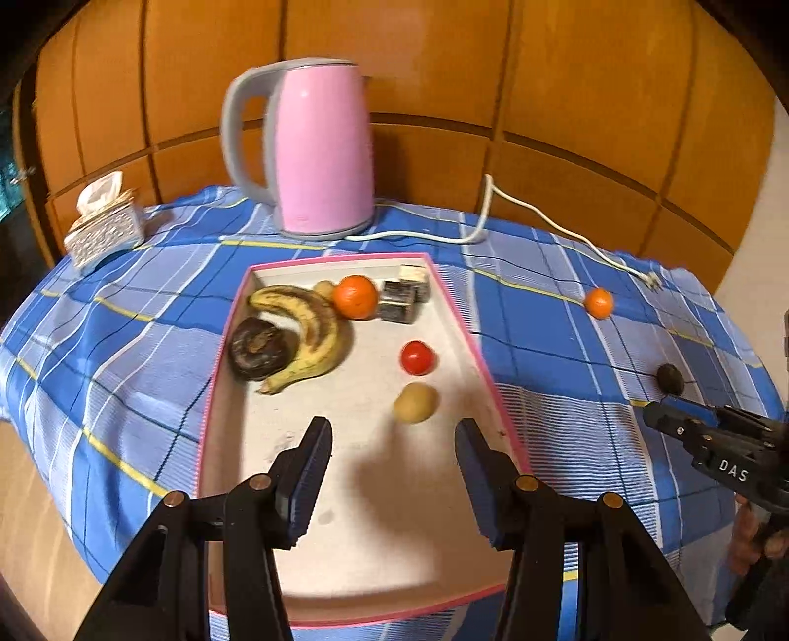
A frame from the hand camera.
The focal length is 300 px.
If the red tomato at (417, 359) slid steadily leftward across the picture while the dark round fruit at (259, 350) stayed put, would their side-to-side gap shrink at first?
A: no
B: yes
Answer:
B
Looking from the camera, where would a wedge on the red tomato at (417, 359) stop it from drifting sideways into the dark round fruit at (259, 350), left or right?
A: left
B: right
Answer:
A
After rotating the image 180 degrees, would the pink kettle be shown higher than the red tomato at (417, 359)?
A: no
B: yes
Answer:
A
